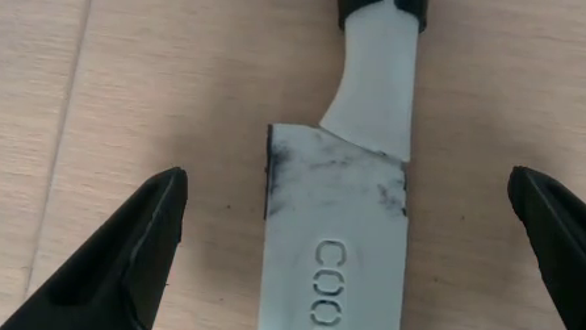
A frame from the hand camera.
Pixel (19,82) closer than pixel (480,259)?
nope
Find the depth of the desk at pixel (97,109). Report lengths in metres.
0.181 m
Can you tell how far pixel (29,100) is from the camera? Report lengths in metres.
0.184 m
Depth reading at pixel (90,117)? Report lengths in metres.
0.181 m
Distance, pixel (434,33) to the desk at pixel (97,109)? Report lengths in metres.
0.139 m
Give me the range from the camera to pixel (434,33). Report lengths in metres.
0.170 m
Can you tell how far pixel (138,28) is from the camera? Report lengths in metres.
0.185 m
